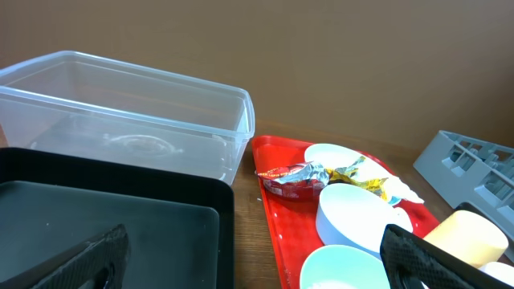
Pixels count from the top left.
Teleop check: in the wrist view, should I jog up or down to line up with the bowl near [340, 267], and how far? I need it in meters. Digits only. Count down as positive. 0.165
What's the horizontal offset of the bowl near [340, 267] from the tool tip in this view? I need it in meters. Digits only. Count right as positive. 0.088
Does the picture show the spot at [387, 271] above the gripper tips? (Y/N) N
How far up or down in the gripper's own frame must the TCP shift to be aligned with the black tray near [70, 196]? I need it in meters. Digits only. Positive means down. 0.109
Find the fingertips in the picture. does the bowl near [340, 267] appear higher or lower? lower
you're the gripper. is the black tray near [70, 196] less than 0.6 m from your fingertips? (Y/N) Y
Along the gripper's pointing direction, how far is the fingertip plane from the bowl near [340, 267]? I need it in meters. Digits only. 0.119
